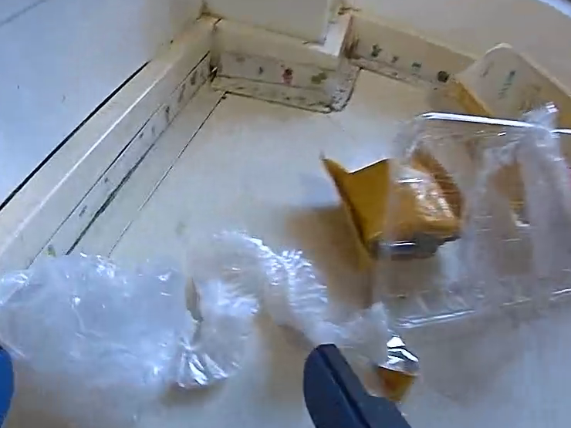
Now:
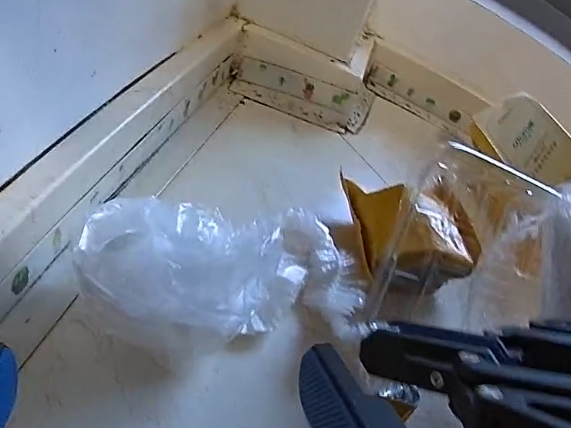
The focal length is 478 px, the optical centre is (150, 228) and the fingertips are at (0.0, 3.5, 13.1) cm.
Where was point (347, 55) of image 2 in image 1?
[320, 35]
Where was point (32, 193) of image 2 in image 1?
[19, 218]
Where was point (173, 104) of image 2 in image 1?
[150, 113]
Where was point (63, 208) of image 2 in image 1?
[52, 227]
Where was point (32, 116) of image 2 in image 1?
[9, 146]
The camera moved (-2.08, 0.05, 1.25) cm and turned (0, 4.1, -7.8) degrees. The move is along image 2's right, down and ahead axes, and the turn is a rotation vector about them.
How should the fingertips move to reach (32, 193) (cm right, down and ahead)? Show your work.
Match in image 1: (19, 218)
Lens distortion: small
Corrected for the turn = (19, 218) rotated by (0, -4.1, 7.8) degrees = (-16, 197)
Parallax in x = -16 - 32 = -48 px
Pixels from centre = -16 - 150 = -166 px
Depth = (focal length × move right - pixels from centre × move ahead) / parallax = (478 × (-2.08) - (-166) × 1.25) / (-48) = (-994.24 - (-207.5)) / (-48) = -786.74 / (-48) = 16.4 cm
Right of the camera ≈ -4.2 cm
Down from the camera ≈ -1.2 cm
Offset = (right, down, depth) - fingertips = (-4.2, -1.2, 16.4) - (0.0, 3.5, 13.1) = (-4.2, -4.7, 3.3) cm
Would closing now pinch that exact spot? no
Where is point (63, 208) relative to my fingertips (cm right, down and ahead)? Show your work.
Match in image 1: (52, 227)
Lens distortion: small
Corrected for the turn = (52, 227) rotated by (0, -4.1, 7.8) degrees = (17, 211)
Parallax in x = 17 - 63 = -46 px
Pixels from centre = 17 - 150 = -133 px
Depth = (focal length × move right - pixels from centre × move ahead) / parallax = (478 × (-2.08) - (-133) × 1.25) / (-46) = (-994.24 - (-166.25)) / (-46) = -827.99 / (-46) = 18.0 cm
Right of the camera = (x - centre x) × depth / focal length = (63 - 150) × 18.0 / 478 = -3.3 cm
Down from the camera = (y - centre y) × depth / focal length = (208 - 228) × 18.0 / 478 = -0.8 cm
Offset = (right, down, depth) - fingertips = (-3.3, -0.8, 18.0) - (0.0, 3.5, 13.1) = (-3.3, -4.3, 4.9) cm
Would closing now pinch that exact spot? no
